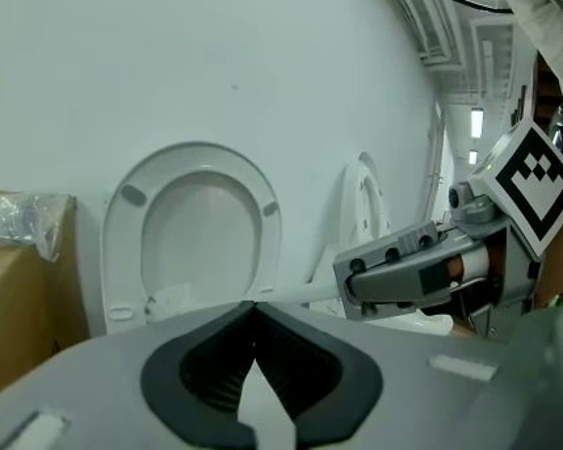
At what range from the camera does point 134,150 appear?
0.394 metres

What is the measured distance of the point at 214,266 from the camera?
37.7 cm

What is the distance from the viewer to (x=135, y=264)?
26.1 centimetres

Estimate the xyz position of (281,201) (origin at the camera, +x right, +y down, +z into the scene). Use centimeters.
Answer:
(0.1, -9.3, 77.4)

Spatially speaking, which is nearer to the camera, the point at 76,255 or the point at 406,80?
the point at 76,255

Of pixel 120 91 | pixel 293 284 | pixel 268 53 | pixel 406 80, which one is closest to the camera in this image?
pixel 120 91

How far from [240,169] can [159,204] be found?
166 mm

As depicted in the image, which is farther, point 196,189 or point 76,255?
point 76,255

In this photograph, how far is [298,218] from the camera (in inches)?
34.23

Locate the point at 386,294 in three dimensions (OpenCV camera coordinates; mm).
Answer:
(79, 52, 140)

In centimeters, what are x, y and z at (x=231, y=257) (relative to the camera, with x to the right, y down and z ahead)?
(-10.2, 6.9, 39.9)

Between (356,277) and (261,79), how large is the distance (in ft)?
2.234

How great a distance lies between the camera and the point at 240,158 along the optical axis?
366mm

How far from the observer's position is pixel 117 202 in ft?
0.760

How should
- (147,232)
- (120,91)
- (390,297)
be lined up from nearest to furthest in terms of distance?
(390,297)
(147,232)
(120,91)

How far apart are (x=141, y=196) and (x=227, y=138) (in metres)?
0.378

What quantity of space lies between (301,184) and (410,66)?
5.900 ft

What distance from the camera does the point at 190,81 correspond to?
0.429 metres

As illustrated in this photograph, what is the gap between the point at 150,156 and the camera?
25.5 cm

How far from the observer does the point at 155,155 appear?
10.22 inches

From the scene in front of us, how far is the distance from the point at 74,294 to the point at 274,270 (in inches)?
20.64

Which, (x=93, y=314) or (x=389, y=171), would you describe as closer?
(x=93, y=314)

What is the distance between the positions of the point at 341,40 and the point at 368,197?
82.6 centimetres
